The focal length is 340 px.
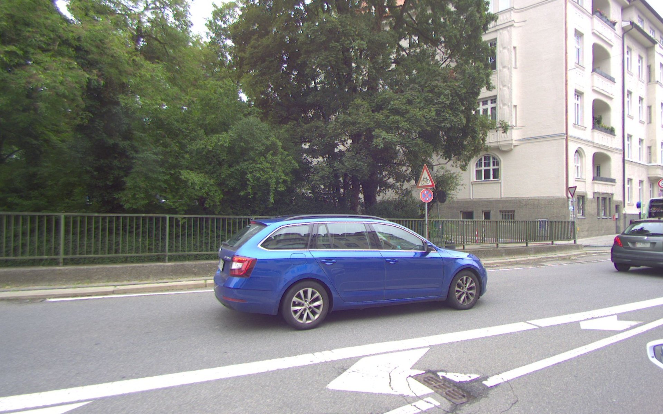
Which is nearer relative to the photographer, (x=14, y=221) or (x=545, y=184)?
(x=14, y=221)

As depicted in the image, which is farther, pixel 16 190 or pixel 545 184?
pixel 545 184

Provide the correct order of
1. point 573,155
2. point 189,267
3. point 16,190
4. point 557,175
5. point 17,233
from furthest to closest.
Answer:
point 573,155 > point 557,175 > point 16,190 > point 17,233 > point 189,267

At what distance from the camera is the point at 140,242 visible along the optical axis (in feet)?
40.9

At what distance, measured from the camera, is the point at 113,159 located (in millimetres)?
11242

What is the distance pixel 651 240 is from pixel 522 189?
16.0m

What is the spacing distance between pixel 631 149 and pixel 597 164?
18.8 ft

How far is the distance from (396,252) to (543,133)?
2279cm

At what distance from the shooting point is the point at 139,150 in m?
11.7

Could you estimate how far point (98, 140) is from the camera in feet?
36.7

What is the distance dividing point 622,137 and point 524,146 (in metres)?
12.0

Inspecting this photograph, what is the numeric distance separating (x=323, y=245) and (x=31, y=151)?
12423 mm

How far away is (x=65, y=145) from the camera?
420 inches

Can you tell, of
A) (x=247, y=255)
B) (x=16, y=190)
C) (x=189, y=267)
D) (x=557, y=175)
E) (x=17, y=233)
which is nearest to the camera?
(x=247, y=255)

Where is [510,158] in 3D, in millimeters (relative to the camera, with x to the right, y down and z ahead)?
(12485, -3494, 24075)

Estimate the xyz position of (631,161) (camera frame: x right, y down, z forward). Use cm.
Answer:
(2561, -399, 2930)

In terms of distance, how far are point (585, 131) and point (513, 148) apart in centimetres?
556

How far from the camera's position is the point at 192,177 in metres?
11.6

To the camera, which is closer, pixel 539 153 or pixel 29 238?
pixel 29 238

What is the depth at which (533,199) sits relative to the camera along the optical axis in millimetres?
23088

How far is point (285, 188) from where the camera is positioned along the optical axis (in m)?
15.3

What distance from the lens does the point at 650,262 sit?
854cm

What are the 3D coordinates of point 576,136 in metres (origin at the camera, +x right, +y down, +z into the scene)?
(16.54, -4.83, 23.24)
